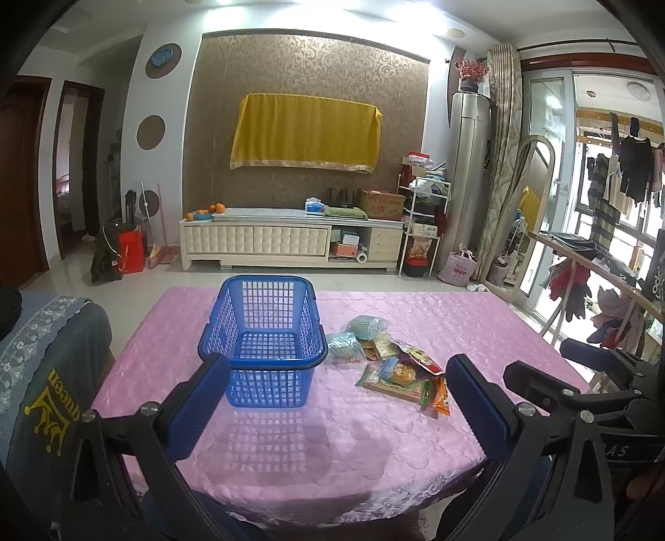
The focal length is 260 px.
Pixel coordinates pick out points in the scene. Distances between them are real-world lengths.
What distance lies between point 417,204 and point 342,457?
1.782m

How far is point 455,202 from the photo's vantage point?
1792 millimetres

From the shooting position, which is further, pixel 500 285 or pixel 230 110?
pixel 500 285

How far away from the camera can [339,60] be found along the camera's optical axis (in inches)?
57.49

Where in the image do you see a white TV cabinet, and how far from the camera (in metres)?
(291, 241), 1.729 metres

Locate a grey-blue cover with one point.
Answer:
[46,375]

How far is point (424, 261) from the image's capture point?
192.7 centimetres

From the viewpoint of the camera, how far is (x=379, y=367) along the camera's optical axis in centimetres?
42.5

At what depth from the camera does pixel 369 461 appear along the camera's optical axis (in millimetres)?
274

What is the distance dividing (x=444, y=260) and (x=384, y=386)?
1.776m

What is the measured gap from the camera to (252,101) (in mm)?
1454

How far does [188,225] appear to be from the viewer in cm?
150.9

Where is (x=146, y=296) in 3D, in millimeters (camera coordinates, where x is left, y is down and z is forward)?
(1193, 105, 1266)

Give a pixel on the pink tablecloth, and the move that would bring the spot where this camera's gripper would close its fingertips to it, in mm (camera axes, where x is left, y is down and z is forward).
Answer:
(333,450), offset (6, 194, 156)

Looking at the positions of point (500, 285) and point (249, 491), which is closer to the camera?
point (249, 491)

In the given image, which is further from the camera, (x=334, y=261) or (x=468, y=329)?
(x=334, y=261)

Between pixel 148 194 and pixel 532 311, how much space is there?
336.0 cm

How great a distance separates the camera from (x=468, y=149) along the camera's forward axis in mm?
1636

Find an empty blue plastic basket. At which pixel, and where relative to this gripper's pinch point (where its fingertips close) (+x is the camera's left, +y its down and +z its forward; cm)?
(262, 333), offset (15.2, 7.5, 36.3)

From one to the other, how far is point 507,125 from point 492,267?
129.5 cm

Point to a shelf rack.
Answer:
(409, 236)

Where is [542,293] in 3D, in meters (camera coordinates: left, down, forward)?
(-1.764, 0.123, 1.670)
